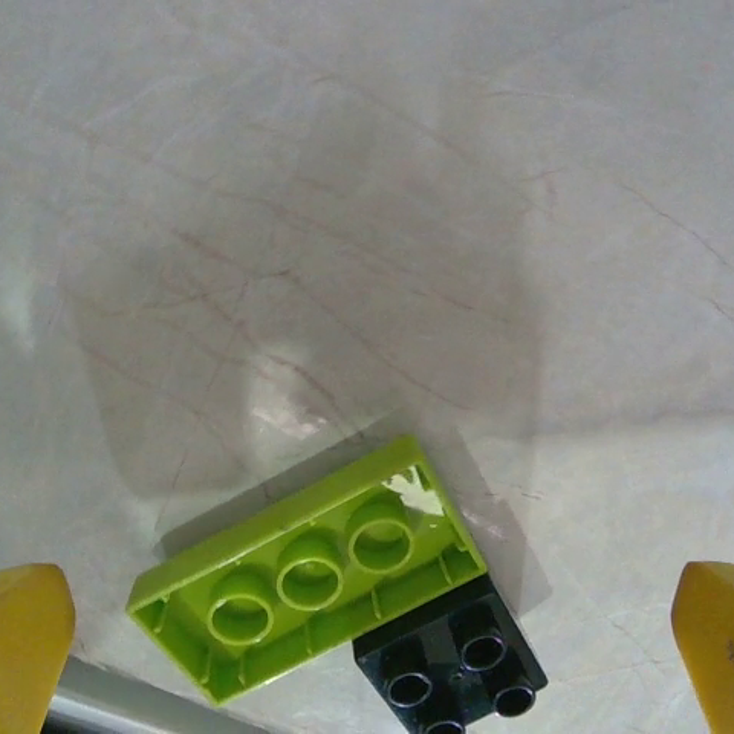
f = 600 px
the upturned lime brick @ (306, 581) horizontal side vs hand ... Left
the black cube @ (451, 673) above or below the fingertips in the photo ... Below
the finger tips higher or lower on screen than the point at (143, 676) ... Higher
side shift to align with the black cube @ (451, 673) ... 1.7 cm right
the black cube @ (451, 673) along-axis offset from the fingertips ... 1.5 cm
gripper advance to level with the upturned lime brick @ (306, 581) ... 2.2 cm
